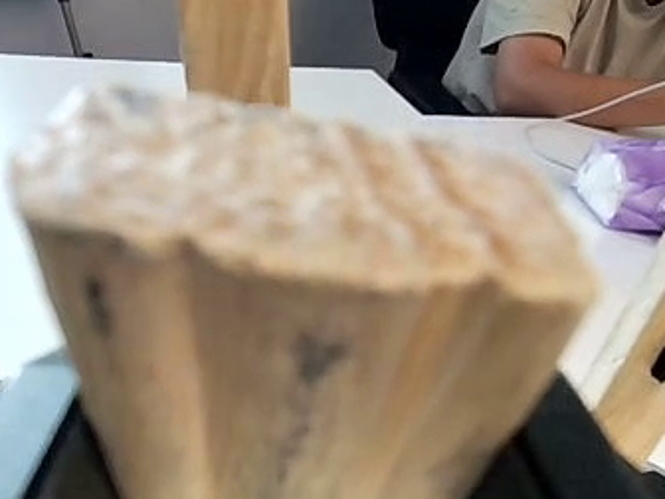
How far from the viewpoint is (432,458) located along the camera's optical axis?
6.5cm

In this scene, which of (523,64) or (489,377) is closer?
(489,377)

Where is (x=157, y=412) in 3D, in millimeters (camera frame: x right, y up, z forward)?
(-18, -17, 60)

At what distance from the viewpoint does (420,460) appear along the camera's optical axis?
65mm

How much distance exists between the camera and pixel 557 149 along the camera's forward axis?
2.582 ft

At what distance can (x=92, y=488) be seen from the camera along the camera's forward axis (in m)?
0.063

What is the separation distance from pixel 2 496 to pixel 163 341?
22 mm

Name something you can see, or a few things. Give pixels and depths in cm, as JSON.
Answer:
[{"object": "leg", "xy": [282, 418], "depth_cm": 6.0}]

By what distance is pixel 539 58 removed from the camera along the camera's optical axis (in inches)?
37.45

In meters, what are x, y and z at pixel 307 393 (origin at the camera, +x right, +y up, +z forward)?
(-0.002, -0.014, 0.059)

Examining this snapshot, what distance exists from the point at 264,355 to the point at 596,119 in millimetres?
948

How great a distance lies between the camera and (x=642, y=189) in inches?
23.99

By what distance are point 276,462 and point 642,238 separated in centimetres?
61.0

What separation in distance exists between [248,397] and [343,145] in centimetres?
3.0

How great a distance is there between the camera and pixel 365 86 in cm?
89.2

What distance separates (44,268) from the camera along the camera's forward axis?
0.054 m

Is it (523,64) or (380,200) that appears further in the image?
(523,64)
